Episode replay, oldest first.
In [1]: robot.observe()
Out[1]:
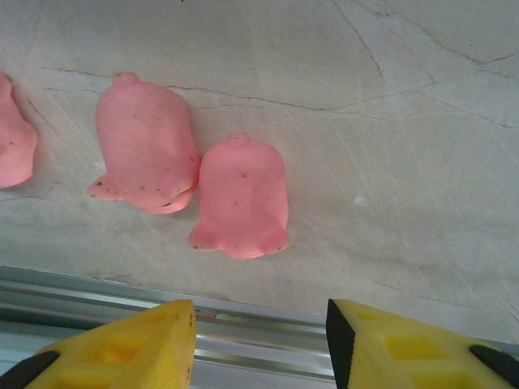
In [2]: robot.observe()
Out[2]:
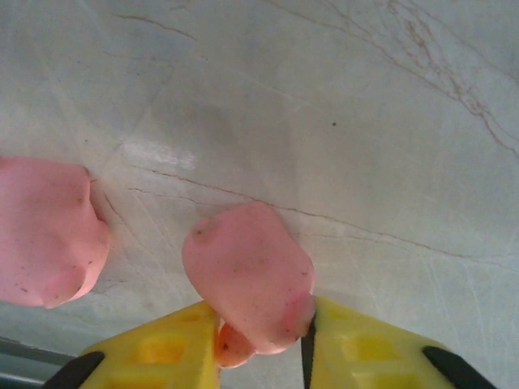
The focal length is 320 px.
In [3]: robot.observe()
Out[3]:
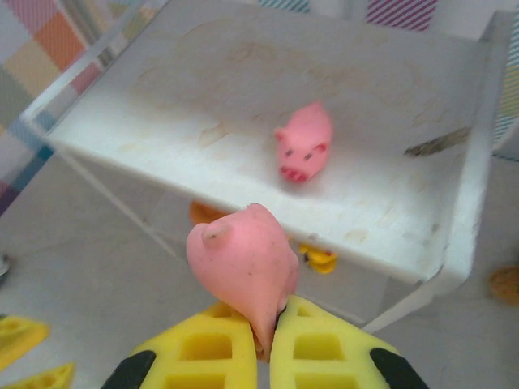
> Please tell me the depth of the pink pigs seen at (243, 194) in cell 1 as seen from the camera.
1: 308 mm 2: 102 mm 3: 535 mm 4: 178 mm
2
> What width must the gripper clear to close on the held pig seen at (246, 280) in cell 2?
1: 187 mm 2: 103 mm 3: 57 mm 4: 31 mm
4
